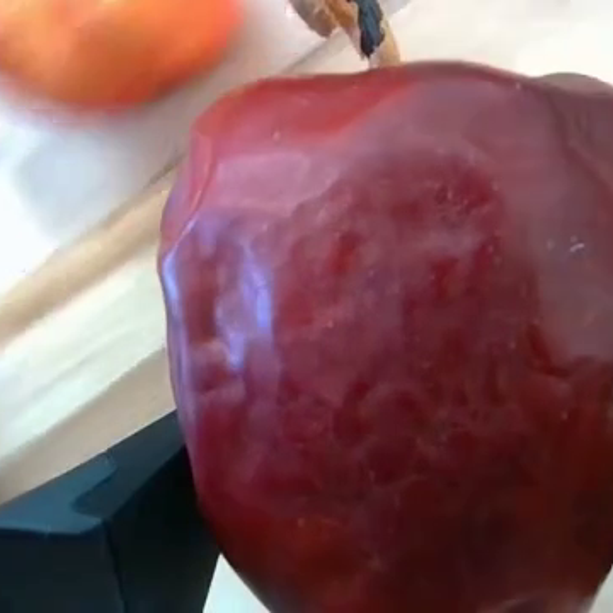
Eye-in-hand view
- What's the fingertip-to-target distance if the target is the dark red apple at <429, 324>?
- About 0.056 meters.
